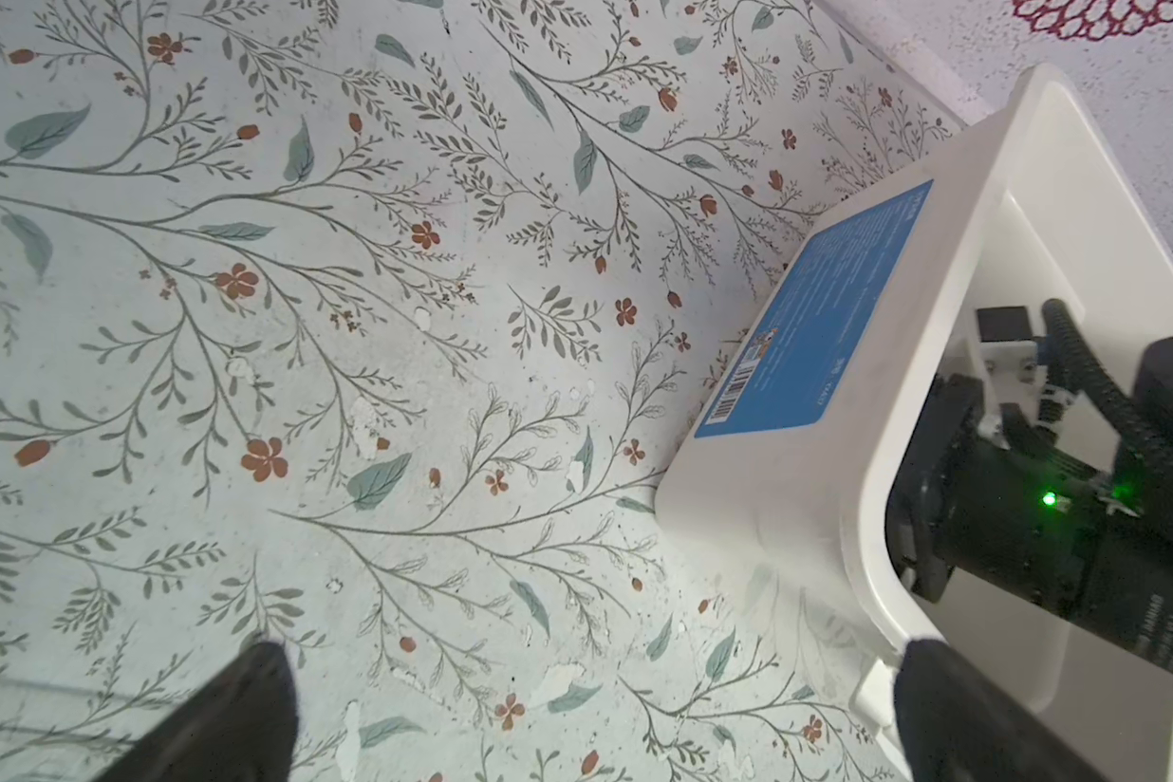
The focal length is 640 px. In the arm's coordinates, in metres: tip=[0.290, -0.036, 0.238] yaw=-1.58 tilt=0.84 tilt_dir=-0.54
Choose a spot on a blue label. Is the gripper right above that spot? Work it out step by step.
Blue label: at (788, 368)
Where the gripper would land: (344, 543)
Offset right in the picture ~ 0.210 m
Offset up in the picture ~ 0.081 m
Picture right, in the arm's axes = (cos(yaw), sin(yaw)) = (cos(-1.58), sin(-1.58)) = (-0.009, -1.000)
Picture up, in the arm's axes = (-sin(yaw), cos(yaw)) = (1.000, -0.009)
Move = offset right * picture right + offset up * picture up = 0.210 * (-0.009, -1.000) + 0.081 * (1.000, -0.009) = (0.079, -0.211) m
New position = tip + move = (0.290, -0.036) + (0.079, -0.211) = (0.369, -0.247) m
Length of the move = sqrt(0.079**2 + (-0.211)**2) = 0.225 m
Lined up (within 0.02 m)? 0.225 >= 0.02, so no
